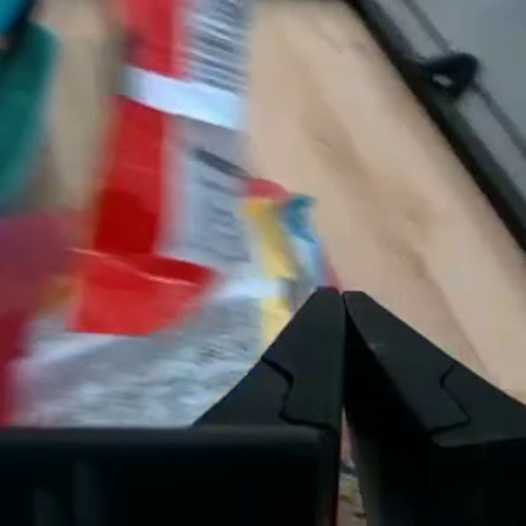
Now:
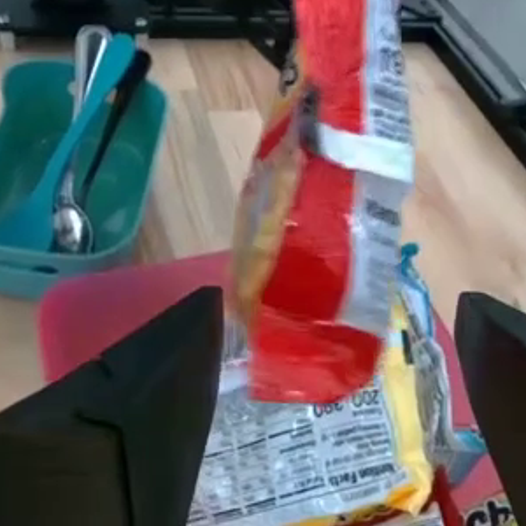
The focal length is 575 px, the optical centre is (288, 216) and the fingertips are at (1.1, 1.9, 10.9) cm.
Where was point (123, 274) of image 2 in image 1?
[5, 225]
